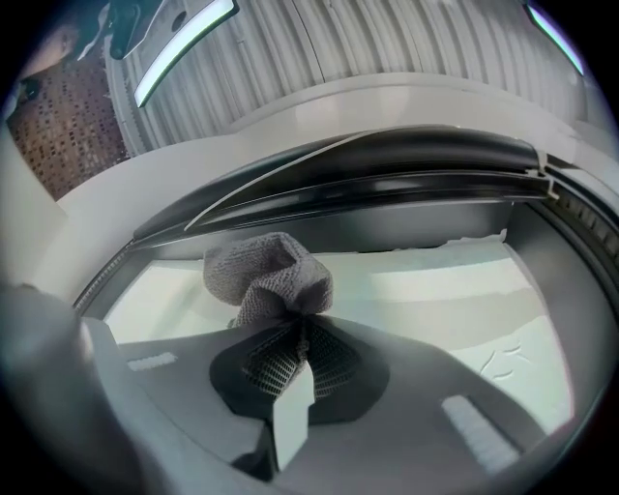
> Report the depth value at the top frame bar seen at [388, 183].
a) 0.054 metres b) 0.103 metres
b)
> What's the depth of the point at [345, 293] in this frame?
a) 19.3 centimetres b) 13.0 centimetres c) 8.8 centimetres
b)
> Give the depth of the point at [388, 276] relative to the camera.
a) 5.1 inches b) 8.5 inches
a)
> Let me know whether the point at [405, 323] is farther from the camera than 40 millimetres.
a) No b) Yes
b)
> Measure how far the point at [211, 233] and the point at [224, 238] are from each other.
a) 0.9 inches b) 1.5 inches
a)
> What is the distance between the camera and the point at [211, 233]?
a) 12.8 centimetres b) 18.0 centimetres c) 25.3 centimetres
b)
